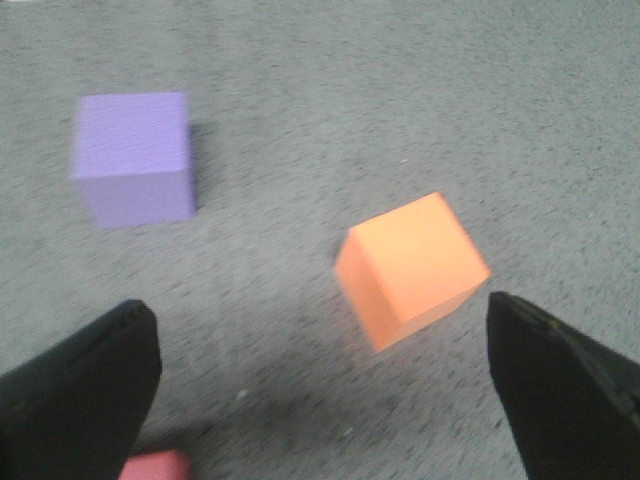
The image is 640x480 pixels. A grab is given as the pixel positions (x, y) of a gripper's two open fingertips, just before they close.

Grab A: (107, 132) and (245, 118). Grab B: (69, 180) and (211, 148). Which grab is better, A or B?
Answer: B

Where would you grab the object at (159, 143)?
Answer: [[71, 166], [209, 158]]

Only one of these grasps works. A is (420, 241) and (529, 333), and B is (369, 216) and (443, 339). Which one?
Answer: B

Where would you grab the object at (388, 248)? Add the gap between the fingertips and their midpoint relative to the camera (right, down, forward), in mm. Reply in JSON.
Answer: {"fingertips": [[343, 231], [472, 312]], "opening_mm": 89, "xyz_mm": [51, 32, 294]}

